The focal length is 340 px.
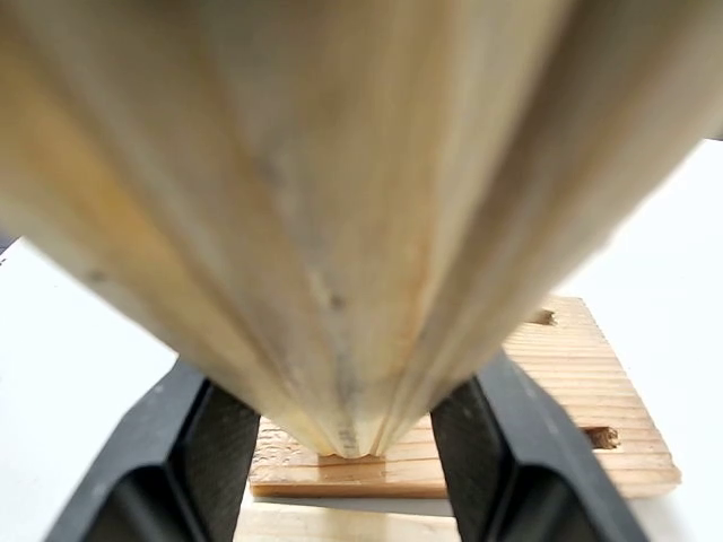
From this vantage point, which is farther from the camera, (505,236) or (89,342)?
(89,342)

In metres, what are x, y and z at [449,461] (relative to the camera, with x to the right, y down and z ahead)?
(0.022, 0.038, 0.076)

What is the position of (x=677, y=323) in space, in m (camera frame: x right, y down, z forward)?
(0.275, 0.028, 0.288)

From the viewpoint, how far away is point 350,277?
0.044 meters

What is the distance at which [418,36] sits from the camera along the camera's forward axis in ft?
0.092

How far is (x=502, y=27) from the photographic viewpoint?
0.029 meters

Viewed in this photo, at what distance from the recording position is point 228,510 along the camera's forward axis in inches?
2.84

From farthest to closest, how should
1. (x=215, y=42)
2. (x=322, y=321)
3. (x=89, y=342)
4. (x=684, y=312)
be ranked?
(x=684, y=312) → (x=89, y=342) → (x=322, y=321) → (x=215, y=42)

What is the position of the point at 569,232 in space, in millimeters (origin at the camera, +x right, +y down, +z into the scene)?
(26, -7, 42)

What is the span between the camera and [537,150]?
3.5cm

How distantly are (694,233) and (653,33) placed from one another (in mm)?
501

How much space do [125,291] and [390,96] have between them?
0.129ft

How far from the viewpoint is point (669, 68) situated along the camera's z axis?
31 millimetres

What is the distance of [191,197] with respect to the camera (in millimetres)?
37

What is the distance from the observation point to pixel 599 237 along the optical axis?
0.044m

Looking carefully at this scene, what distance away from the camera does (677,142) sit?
3.6 centimetres

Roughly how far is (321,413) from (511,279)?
0.046 m

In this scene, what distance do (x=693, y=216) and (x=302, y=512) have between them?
53.2 centimetres

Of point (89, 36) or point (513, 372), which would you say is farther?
point (513, 372)

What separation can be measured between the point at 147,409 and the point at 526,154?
0.229ft

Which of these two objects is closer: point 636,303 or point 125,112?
point 125,112

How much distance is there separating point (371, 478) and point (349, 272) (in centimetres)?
10.6

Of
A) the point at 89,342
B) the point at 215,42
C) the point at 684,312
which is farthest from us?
the point at 684,312
